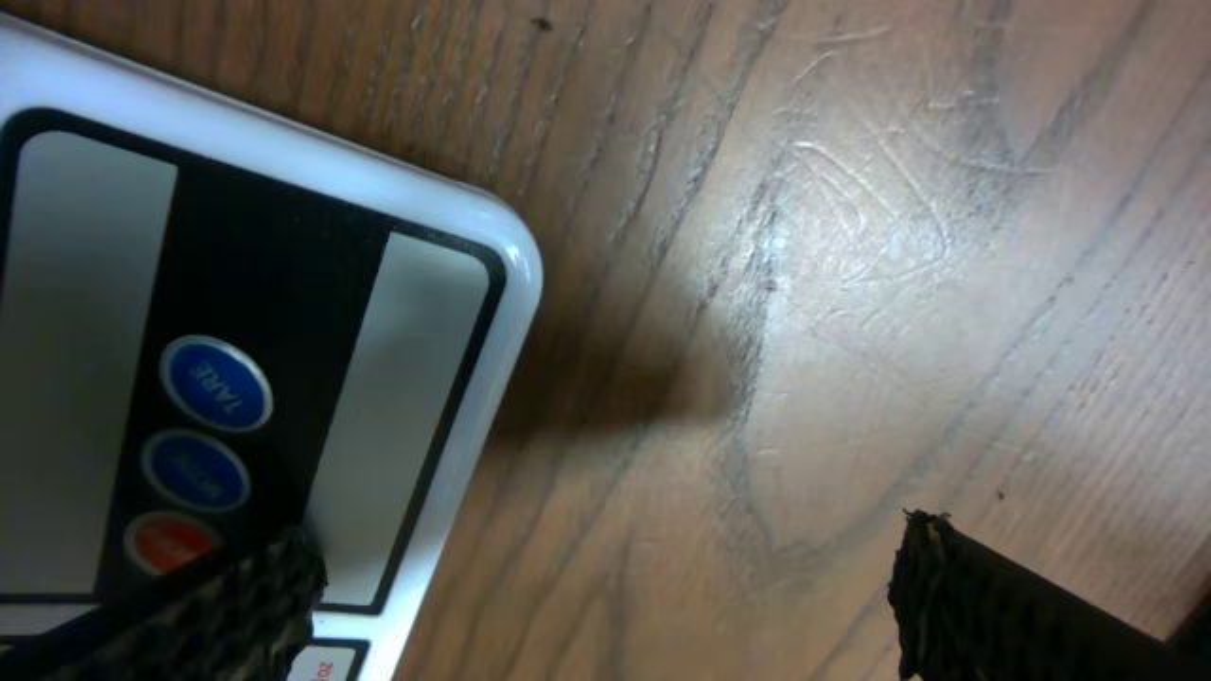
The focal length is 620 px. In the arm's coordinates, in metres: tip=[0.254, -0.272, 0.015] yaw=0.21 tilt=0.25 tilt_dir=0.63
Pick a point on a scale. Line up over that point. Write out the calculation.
Scale: pixel (271, 290)
Going straight down, the gripper lands at: (573, 466)
Error right in the picture: about -0.042 m
Error up in the picture: about 0.044 m
Picture right, in the arm's axes = (cos(yaw), sin(yaw)) = (cos(0.21), sin(0.21)) = (0.978, 0.208)
Picture up, in the arm's axes = (-sin(yaw), cos(yaw)) = (-0.208, 0.978)
Move = error right * picture right + error up * picture up = -0.042 * (0.978, 0.208) + 0.044 * (-0.208, 0.978) = (-0.050, 0.034) m
Target = tip + move = (0.254, -0.272) + (-0.050, 0.034) = (0.204, -0.238) m
Length of the move = sqrt((-0.050)^2 + 0.034^2) = 0.060 m
Lined up before moving (within 0.02 m)? 0.060 >= 0.02, so no
